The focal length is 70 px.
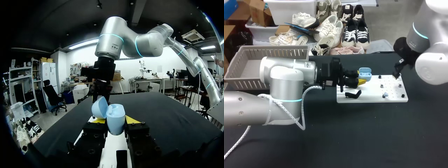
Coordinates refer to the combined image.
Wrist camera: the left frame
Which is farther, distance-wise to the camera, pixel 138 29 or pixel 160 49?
pixel 138 29

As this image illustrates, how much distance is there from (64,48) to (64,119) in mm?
4013

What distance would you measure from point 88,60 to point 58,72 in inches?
62.17

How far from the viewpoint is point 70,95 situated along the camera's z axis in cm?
252.8

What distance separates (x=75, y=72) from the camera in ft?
10.28

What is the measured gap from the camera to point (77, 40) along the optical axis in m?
2.44

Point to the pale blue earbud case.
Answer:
[111,112]

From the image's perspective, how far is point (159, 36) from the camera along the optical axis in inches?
7.56

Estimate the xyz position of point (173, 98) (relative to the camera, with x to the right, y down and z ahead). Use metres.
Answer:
(2.178, 0.388, 2.236)

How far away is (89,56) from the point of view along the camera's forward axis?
3.00 metres

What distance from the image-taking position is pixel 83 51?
297.9cm

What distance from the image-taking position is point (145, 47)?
215 mm

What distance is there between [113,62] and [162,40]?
0.701ft

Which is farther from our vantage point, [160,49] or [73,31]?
[73,31]

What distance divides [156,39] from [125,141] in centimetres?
34.3

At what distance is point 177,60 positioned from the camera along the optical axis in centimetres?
265.6

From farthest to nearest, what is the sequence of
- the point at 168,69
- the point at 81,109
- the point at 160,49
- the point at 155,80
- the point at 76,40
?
1. the point at 168,69
2. the point at 76,40
3. the point at 155,80
4. the point at 81,109
5. the point at 160,49

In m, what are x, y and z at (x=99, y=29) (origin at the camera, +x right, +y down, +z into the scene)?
(-0.744, -2.439, 2.293)
